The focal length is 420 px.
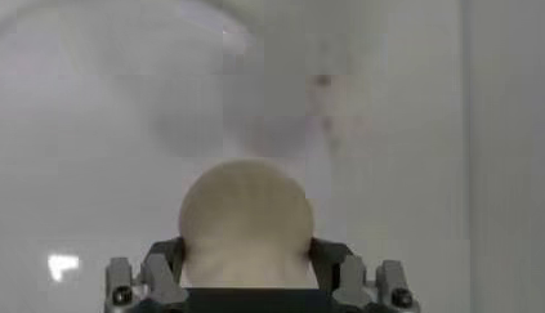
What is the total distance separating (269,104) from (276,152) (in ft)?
0.137

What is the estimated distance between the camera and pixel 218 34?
347 millimetres

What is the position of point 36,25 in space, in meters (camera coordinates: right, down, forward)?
(-0.180, -0.101, 0.303)

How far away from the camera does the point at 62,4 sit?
1.009 feet

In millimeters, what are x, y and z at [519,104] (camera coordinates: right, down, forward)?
(208, -44, 378)

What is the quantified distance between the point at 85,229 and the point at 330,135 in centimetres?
22.6

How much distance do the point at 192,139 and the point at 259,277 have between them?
16.2 centimetres

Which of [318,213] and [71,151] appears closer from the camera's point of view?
[71,151]

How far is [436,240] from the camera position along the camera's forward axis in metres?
0.422

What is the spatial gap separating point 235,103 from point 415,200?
7.71 inches

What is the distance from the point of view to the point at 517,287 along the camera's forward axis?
0.375 meters

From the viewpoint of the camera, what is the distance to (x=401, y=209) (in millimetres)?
412

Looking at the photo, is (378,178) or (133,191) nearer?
(133,191)

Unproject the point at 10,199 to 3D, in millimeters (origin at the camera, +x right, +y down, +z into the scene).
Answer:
(-204, 33, 308)

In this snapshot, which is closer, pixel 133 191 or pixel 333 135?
pixel 133 191

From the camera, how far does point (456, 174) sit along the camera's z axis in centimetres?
42.9

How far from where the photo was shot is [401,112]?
0.413 metres

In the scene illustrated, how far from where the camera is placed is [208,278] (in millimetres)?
221

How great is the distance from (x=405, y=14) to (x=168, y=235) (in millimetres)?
302

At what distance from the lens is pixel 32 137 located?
0.313 metres

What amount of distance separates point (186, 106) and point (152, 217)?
0.316 ft
